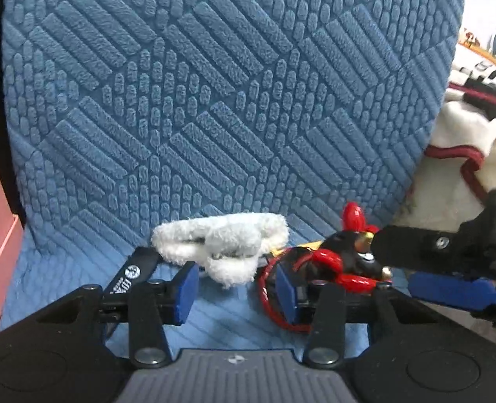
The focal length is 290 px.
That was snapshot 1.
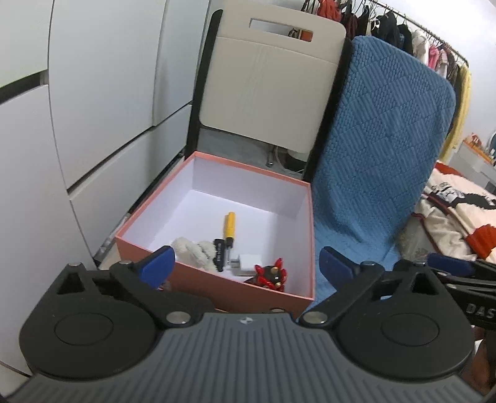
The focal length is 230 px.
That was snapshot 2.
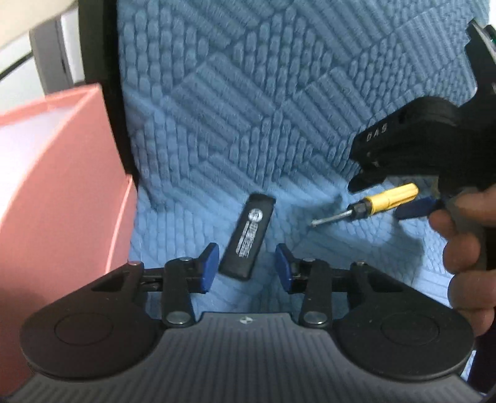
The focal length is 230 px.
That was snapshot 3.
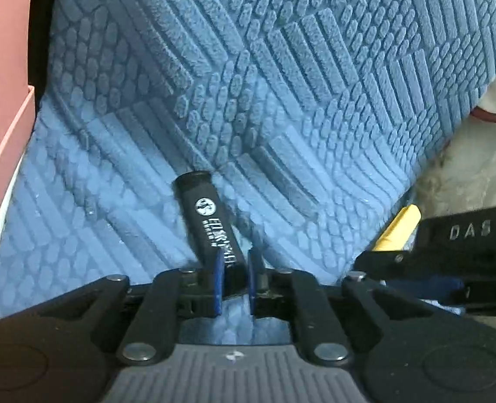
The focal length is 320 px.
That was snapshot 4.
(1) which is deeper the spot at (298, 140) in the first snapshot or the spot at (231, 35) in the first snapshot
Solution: the spot at (298, 140) in the first snapshot
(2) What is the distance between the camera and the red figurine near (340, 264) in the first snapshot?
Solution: roughly 15.4 cm
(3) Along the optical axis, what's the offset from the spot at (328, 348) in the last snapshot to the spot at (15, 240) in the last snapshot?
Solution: roughly 7.4 cm
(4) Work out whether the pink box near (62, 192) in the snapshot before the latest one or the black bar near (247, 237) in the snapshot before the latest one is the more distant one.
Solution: the black bar
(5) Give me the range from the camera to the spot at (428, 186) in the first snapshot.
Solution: roughly 24.9 cm
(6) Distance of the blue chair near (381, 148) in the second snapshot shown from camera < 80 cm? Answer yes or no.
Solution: yes
